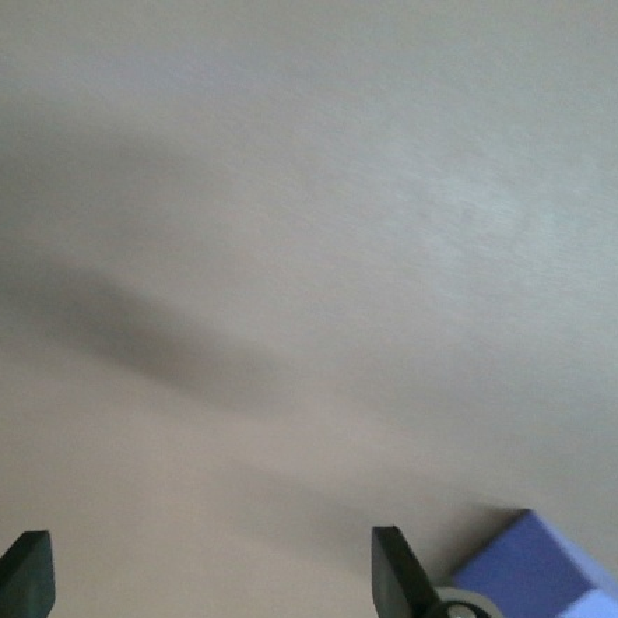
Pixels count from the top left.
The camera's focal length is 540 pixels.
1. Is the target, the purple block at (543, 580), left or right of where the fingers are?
right
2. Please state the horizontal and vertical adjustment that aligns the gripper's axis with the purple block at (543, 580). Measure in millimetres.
154 mm right, 68 mm down
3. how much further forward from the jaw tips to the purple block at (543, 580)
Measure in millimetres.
86 mm
